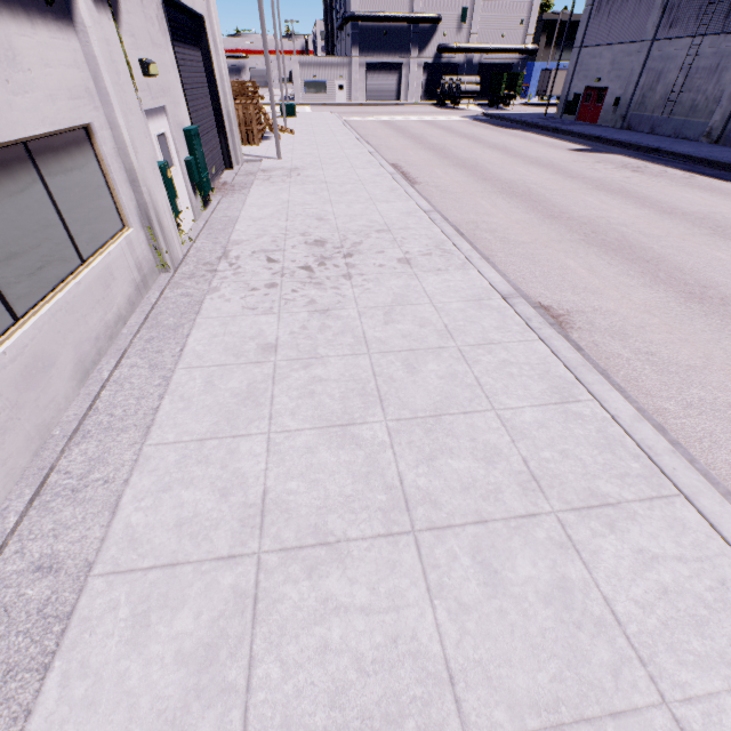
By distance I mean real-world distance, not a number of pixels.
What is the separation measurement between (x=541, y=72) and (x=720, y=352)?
6120 cm

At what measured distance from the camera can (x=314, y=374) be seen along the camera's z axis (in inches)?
182

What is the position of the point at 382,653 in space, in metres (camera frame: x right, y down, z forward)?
(0.11, 1.88, 2.39)

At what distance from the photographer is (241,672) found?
2.31 metres

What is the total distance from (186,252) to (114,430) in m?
5.18

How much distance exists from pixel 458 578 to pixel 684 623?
1.54 meters

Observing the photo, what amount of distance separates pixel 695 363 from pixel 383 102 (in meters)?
60.0

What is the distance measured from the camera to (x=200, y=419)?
13.1 feet

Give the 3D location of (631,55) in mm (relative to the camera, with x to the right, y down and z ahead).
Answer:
(18868, -22033, 25969)

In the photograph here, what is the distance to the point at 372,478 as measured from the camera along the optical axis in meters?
3.43

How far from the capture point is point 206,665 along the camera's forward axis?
2336mm

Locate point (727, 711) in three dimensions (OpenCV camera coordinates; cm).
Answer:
(216, 206, 218)

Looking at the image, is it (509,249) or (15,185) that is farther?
(509,249)

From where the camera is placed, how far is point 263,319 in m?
5.65

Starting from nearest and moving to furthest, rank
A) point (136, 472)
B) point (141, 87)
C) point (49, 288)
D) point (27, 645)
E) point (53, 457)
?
point (27, 645) < point (136, 472) < point (53, 457) < point (49, 288) < point (141, 87)

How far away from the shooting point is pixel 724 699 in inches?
87.5

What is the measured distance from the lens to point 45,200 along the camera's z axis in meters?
4.32

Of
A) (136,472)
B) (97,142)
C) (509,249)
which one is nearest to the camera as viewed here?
(136,472)

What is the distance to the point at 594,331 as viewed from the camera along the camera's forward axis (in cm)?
591

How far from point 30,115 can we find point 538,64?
263 feet

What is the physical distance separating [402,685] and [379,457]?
1.73 m

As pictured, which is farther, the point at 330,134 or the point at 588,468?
the point at 330,134

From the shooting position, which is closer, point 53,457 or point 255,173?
point 53,457
